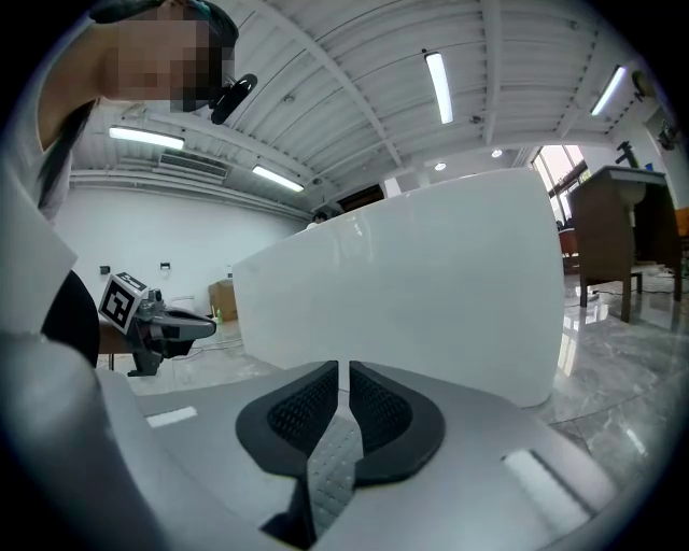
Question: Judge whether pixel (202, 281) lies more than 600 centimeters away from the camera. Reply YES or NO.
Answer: NO

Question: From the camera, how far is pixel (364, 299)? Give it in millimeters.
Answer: 418 millimeters

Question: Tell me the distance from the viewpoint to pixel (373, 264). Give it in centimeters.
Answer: 40.0 centimeters

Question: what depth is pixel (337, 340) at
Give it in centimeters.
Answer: 47.3 centimeters

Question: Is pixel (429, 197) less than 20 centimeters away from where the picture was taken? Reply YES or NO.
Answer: NO

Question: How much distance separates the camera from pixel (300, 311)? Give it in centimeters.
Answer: 55.0 centimeters

